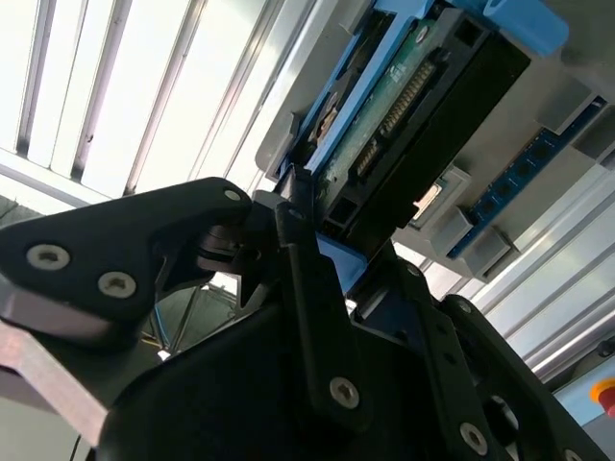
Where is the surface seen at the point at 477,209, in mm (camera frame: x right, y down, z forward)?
(123, -14, 272)

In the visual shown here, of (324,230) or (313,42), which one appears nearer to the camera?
(324,230)

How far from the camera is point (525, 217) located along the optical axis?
0.289m

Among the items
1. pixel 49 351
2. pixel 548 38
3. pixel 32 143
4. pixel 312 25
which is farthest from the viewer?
pixel 32 143

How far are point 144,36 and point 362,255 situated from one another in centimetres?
21.0

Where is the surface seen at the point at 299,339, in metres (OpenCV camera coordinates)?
(-0.001, 0.021, 0.072)

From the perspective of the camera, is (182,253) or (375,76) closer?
(182,253)

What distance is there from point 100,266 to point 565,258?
355 mm

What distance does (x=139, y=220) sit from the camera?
3.32 inches

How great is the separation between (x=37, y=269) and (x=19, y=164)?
0.284m

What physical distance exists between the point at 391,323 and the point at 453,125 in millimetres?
57

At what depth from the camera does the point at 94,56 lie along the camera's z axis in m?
0.245

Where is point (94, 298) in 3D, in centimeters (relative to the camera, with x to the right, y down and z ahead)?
(-3.5, 1.2, 6.4)

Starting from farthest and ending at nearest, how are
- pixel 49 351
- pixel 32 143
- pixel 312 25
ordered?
pixel 32 143 > pixel 312 25 > pixel 49 351

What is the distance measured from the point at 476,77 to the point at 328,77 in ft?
0.499

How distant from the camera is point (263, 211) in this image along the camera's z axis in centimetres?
11.6

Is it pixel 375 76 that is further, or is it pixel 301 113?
pixel 301 113

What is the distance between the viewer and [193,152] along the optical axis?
278 mm

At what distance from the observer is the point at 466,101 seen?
100 millimetres

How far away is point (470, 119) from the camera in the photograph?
4.00 inches

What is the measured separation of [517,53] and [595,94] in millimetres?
175

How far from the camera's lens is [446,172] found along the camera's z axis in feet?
0.858

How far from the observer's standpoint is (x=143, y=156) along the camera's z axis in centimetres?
28.0
